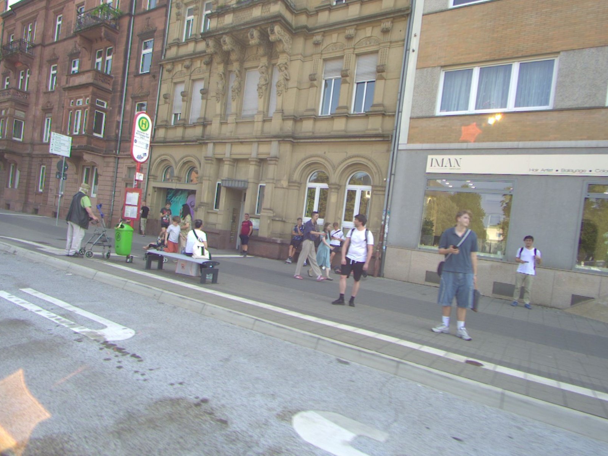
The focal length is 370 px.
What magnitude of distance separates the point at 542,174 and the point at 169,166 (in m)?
17.0

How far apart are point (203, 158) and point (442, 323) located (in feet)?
47.5

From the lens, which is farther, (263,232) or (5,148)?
(5,148)

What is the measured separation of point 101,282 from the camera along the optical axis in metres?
6.93

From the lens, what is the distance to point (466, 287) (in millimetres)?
5666

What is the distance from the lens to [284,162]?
50.2ft

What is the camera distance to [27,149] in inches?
1091

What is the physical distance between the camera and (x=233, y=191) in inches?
677

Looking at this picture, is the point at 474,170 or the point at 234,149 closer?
the point at 474,170

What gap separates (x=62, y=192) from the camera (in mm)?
25802

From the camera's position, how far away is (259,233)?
15.4 m

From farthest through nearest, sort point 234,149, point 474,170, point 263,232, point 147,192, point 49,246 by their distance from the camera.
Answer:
point 147,192 > point 234,149 > point 263,232 > point 474,170 > point 49,246

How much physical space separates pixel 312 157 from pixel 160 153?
9479 millimetres

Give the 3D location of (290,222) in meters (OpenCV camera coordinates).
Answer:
(-0.54, -0.23, 15.28)

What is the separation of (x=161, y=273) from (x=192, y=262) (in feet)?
3.52

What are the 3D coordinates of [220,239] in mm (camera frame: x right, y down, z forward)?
(-3751, 526, 16775)

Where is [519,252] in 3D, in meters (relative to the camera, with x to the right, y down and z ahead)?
(5.79, 0.65, 10.17)

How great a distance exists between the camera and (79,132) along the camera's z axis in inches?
859

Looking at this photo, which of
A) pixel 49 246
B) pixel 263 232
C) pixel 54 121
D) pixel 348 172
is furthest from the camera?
pixel 54 121

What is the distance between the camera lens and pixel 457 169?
12.1 meters

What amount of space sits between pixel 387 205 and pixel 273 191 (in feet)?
15.6

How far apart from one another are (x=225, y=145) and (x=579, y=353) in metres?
14.8

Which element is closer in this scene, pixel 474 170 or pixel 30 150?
pixel 474 170
